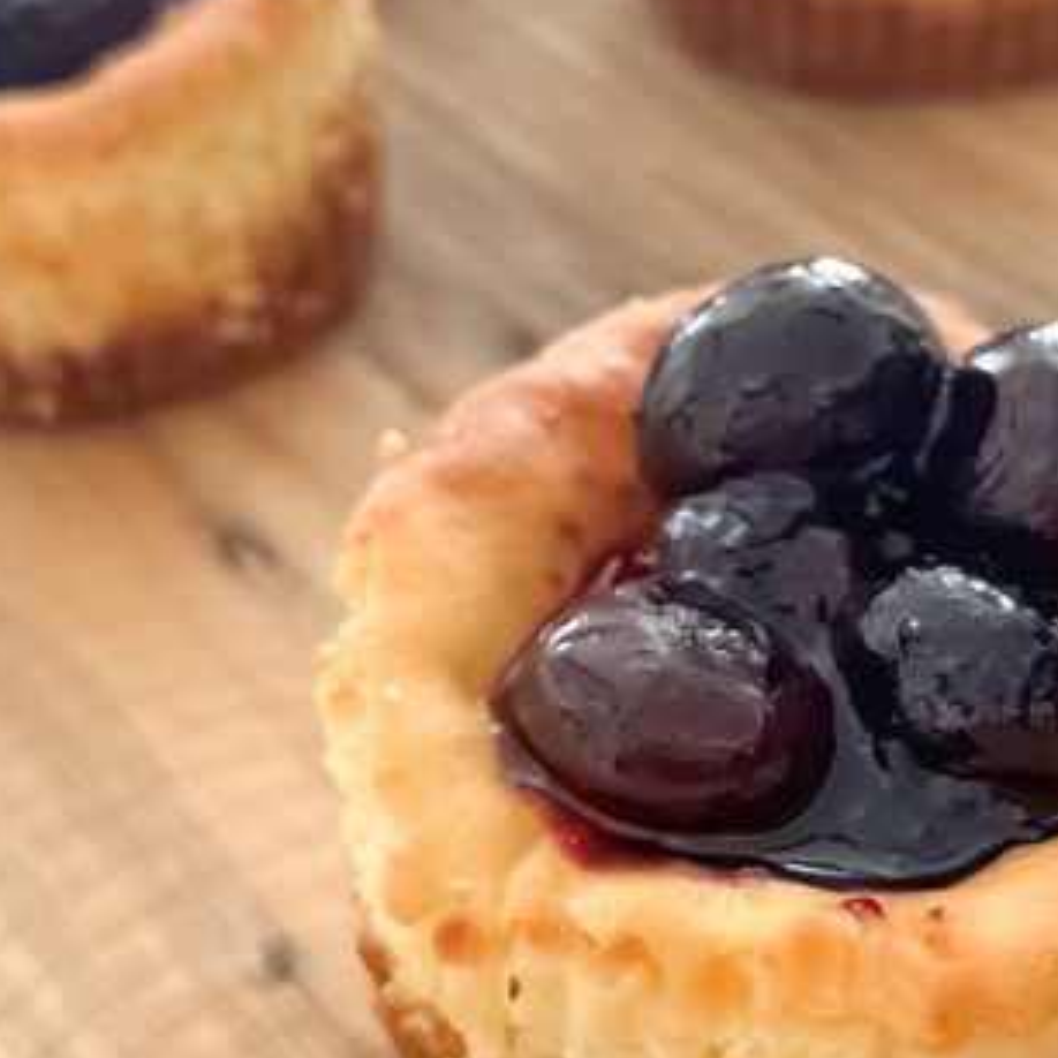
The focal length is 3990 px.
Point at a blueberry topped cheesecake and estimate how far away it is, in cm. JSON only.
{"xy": [821, 790], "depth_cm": 28.5}
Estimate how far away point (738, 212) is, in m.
0.406
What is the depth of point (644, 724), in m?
0.277
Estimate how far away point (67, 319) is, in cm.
36.8
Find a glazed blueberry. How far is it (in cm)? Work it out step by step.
Location: (672, 713)
Edge pixels: (506, 675), (831, 755)
Size in the image = √((831 − 506)² + (755 − 675)²) = 335 px
Real size ≈ 2.3 cm
Depth = focal length × real size / size in the image = 3990 × 2.3 / 335 = 27.4 cm
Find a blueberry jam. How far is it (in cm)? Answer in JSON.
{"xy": [852, 592], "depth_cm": 29.1}
